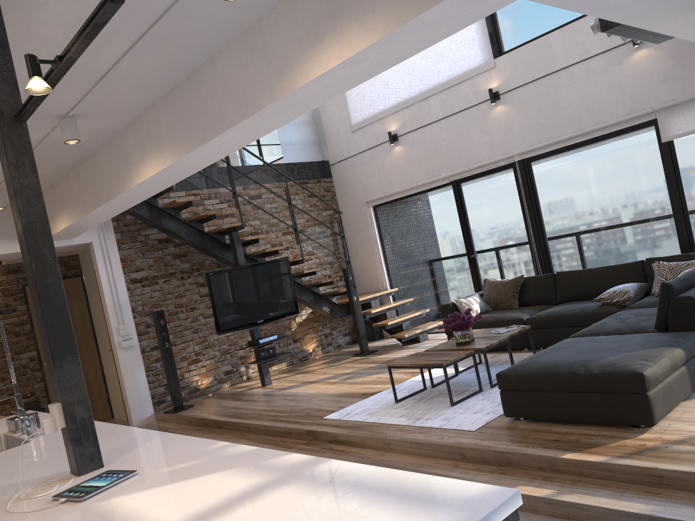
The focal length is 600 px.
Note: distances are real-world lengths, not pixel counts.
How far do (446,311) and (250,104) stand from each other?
13.5 feet

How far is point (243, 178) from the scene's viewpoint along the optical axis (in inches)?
292

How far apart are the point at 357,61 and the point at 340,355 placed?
20.2ft

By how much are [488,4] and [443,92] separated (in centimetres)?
555

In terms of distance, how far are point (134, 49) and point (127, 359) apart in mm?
4789

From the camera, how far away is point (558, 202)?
705cm

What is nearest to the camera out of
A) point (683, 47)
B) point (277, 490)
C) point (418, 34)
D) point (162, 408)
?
point (277, 490)

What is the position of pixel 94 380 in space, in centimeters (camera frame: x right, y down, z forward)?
(-359, 157, 856)

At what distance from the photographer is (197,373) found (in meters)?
7.72

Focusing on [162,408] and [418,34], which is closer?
[418,34]

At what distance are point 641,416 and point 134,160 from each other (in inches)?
153

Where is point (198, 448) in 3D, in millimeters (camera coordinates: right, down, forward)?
(-587, 706, 2372)

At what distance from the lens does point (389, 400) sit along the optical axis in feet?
17.6

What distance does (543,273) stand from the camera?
7.29 meters

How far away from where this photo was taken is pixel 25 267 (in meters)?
2.39

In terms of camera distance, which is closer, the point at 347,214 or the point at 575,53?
the point at 575,53

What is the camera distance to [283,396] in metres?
6.59

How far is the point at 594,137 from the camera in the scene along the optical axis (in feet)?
21.6

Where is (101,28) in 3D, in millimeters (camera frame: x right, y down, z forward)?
(-713, -700, 1744)

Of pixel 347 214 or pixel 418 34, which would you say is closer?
pixel 418 34

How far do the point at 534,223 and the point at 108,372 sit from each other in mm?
6118

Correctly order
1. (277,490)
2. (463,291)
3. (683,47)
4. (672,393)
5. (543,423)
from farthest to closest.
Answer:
(463,291), (683,47), (543,423), (672,393), (277,490)

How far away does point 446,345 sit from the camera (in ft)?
18.0
